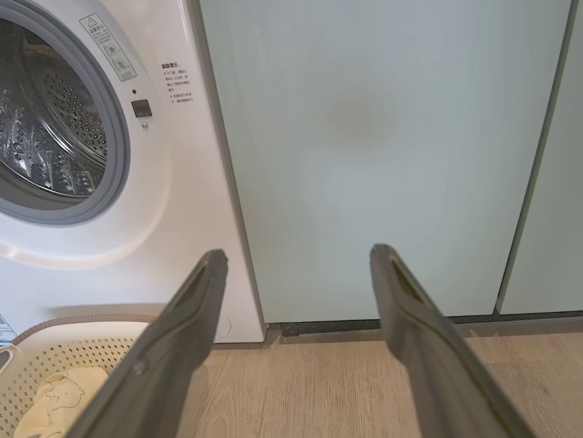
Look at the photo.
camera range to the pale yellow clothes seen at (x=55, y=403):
551 mm.
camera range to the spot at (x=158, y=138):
486 mm.
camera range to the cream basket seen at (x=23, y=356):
599 mm.
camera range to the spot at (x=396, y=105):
433 mm.
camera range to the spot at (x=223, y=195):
511 mm.
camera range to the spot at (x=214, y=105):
450 mm.
